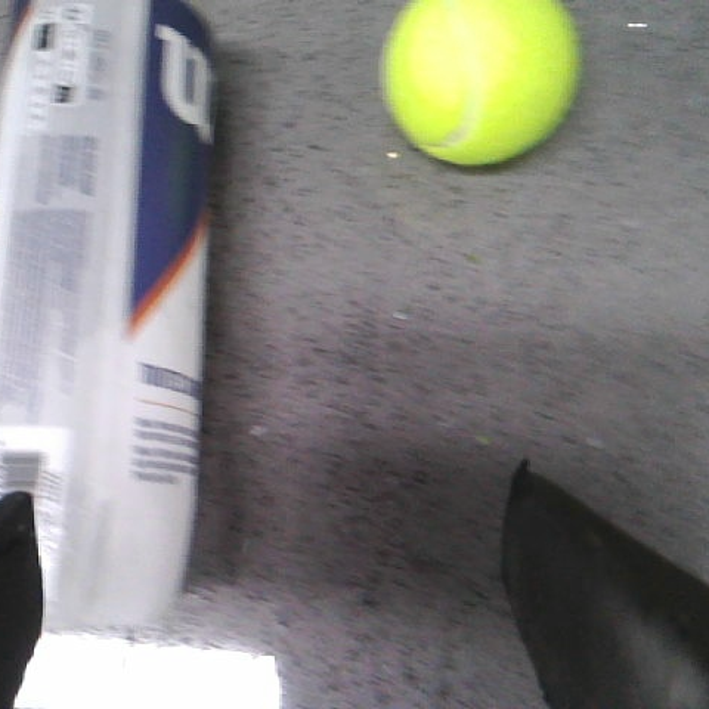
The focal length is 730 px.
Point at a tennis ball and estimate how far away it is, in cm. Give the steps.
Pixel: (477, 73)
Edges: (381, 82), (576, 82)
Apparent size = 576 − 381 = 195 px
Real size ≈ 6.9 cm
Distance = focal length × real size / apparent size = 730 × 6.9 / 195 = 25.8 cm
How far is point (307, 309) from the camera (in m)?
0.285
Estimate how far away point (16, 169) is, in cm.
22.5
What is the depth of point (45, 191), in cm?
22.0
